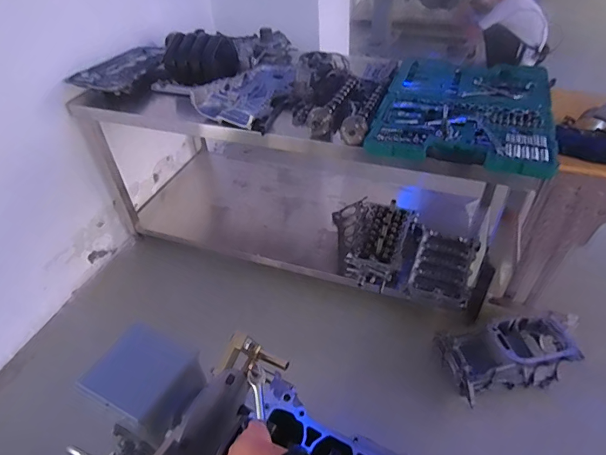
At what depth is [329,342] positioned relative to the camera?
174.5 cm

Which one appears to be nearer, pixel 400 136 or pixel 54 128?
pixel 400 136

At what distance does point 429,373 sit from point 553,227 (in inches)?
26.76

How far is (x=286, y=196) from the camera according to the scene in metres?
2.160

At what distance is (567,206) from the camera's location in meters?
1.324

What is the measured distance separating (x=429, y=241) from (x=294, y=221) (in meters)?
0.642

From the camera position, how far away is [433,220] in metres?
2.136

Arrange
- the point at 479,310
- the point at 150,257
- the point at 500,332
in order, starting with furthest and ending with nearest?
1. the point at 150,257
2. the point at 479,310
3. the point at 500,332

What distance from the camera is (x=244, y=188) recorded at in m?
2.245

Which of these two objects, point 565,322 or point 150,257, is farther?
point 150,257

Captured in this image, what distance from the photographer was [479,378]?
1.366 meters

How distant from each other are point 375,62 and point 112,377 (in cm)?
177.4

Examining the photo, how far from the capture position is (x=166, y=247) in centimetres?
195.9

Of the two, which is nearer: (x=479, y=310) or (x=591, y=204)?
(x=591, y=204)

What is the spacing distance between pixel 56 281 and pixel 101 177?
49.6cm

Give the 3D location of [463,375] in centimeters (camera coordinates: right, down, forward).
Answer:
(54.1, 50.1, 137.5)

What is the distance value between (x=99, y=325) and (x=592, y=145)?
2006 mm

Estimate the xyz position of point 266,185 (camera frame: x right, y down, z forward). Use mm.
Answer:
(-203, -231, 2284)

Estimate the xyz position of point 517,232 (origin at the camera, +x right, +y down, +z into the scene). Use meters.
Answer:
(0.770, 0.020, 1.481)

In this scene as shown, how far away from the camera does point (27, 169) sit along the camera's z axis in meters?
1.715

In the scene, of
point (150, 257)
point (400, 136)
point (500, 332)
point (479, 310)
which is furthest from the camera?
point (150, 257)

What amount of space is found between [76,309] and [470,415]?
5.505 ft

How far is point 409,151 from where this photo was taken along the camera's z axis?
1222mm
